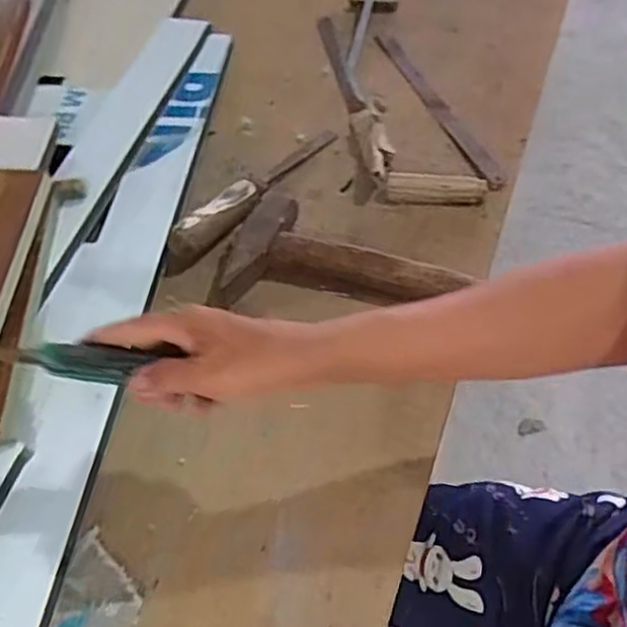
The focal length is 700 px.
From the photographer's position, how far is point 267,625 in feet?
1.580

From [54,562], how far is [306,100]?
545mm

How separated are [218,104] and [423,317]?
1.545 ft

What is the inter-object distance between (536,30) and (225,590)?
2.462 ft

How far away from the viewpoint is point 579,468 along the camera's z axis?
1123 millimetres

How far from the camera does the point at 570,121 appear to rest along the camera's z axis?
1.460m

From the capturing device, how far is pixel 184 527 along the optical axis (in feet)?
1.734

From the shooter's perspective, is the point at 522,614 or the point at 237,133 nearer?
the point at 522,614

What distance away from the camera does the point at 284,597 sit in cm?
49.1

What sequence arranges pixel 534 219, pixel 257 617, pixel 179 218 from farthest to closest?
pixel 534 219, pixel 179 218, pixel 257 617

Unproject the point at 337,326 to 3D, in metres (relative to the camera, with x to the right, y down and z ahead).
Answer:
(0.015, 0.008, 0.420)

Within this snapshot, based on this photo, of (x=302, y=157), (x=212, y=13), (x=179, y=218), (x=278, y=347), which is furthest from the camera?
(x=212, y=13)

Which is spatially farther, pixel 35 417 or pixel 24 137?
pixel 24 137

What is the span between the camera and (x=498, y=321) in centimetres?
41.2

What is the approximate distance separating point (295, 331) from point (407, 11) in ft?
2.067

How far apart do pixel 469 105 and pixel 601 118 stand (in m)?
0.836

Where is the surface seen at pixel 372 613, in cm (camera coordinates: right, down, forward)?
(4.1, 20.4, 48.6)

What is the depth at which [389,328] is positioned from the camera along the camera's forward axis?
16.37 inches

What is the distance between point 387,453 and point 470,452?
63.1cm

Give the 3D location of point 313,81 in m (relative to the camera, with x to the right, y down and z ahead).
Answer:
(0.001, -0.276, 0.823)

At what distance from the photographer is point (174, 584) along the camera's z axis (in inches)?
19.88

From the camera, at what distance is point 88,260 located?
650 mm

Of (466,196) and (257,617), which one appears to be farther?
(466,196)
